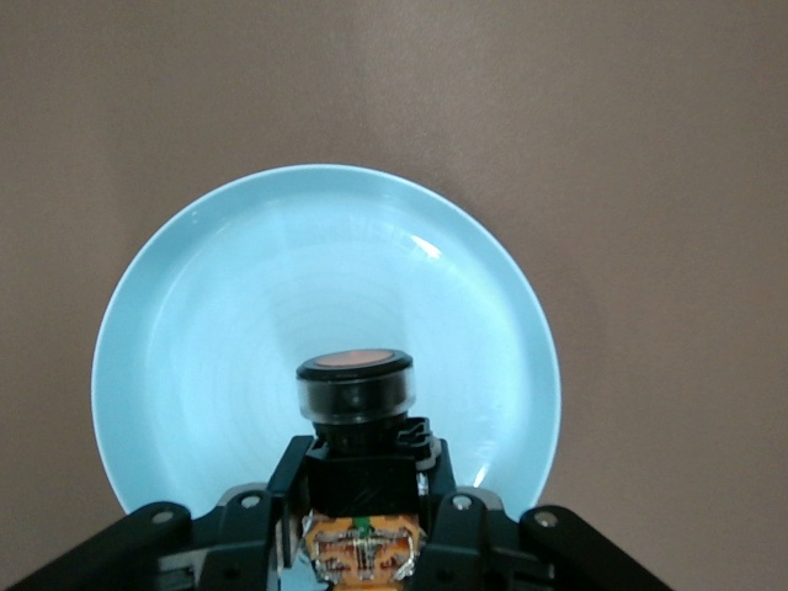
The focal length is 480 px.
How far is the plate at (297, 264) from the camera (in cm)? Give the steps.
Real span ≈ 18.0 cm
Opposite edges: (97, 340), (552, 340)
Span in pixels = 552 − 97 = 455 px
Depth = focal length × real span / span in pixels = 480 × 18.0 / 455 = 19.0 cm
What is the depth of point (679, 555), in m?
0.211
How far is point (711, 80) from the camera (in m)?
0.197
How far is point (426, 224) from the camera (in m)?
0.194
